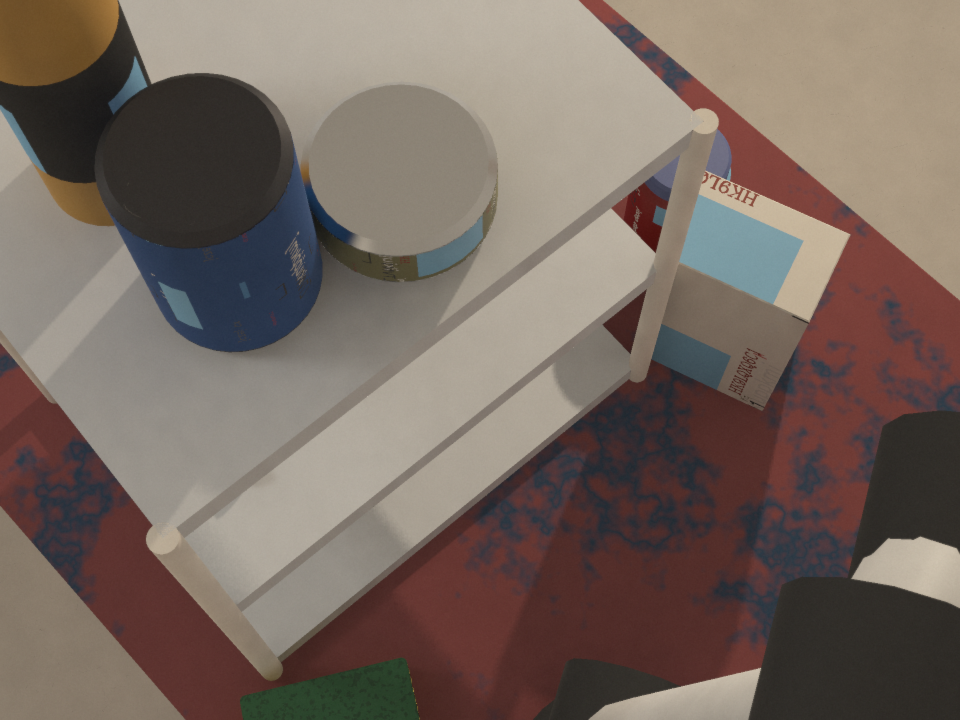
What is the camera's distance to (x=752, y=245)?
829 mm

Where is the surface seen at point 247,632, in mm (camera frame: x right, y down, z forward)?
(-123, 144, 763)

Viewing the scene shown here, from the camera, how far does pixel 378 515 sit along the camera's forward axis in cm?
90.9

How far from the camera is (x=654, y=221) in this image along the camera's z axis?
925 millimetres

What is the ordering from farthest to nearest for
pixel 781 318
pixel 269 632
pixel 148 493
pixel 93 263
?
1. pixel 269 632
2. pixel 781 318
3. pixel 93 263
4. pixel 148 493

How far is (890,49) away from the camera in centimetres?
182.4

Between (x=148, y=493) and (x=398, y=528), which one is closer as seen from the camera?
(x=148, y=493)

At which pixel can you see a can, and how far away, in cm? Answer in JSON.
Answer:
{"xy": [400, 181], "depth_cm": 61.2}

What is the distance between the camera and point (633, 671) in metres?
0.743

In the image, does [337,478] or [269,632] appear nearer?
[337,478]

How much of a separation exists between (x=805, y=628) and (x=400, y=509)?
0.451 meters

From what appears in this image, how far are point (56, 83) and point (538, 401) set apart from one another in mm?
463

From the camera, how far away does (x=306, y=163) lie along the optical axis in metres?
0.616

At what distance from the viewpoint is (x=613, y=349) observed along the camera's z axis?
0.949 m

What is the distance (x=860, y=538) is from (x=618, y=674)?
222 mm

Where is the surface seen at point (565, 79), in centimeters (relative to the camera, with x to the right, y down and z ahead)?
(4.0, -13.1, 67.1)

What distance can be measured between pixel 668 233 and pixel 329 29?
0.207 metres

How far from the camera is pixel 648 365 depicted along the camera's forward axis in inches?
36.88
